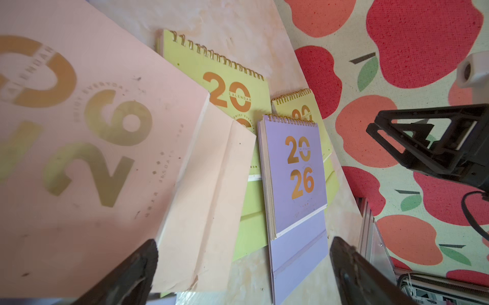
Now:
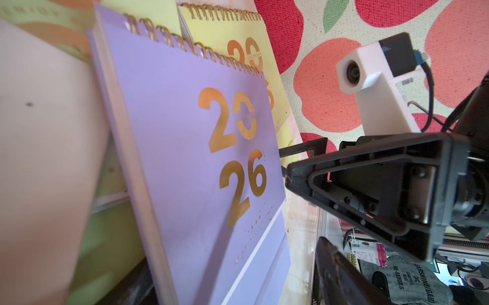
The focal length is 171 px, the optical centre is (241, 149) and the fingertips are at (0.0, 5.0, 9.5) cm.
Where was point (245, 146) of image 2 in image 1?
[302, 164]
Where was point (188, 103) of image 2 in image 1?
[280, 144]
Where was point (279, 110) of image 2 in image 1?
[324, 147]
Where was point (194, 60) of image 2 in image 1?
[282, 127]
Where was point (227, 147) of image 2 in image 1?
[294, 162]
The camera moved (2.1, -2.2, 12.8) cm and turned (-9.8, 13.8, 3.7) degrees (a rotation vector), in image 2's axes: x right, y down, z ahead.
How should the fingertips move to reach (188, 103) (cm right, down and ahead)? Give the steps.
Same point in image 1: (280, 144)
Lens distortion: small
With the camera's turn undone = (280, 144) rotated by (9.8, -13.8, -3.7) degrees = (237, 113)
Parallax in x = 237 − 188 = 49 px
Pixels from centre = 237 − 241 = -4 px
Depth = (focal length × move right − pixels from centre × move ahead) ÷ parallax = (171 × 2.1 − (-4) × 12.8) ÷ 49 = (359.1 − (-51.2)) ÷ 49 = 410.3 ÷ 49 = 8.4 cm
Right of the camera ≈ -2.6 cm
Down from the camera ≈ -2.1 cm
From the fingertips = (right, down, depth) − fingertips = (-2.6, -2.1, 8.4) − (0.0, 5.0, 9.5) = (-2.6, -7.1, -1.1) cm
Between the fingers? no
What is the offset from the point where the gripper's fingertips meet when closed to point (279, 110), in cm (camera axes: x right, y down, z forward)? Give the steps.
Same point in image 1: (324, 147)
Lens distortion: small
With the camera's turn undone = (324, 147) rotated by (9.8, -13.8, -3.7) degrees = (277, 115)
Parallax in y = 115 − 110 = 5 px, too small to triangulate
Depth by eye ≈ 23.7 cm
Right of the camera ≈ 5.3 cm
Down from the camera ≈ -5.1 cm
From the fingertips = (right, down, depth) − fingertips = (5.3, -5.1, 23.7) − (0.0, 5.0, 9.5) = (5.3, -10.1, 14.2) cm
Between the fingers? no
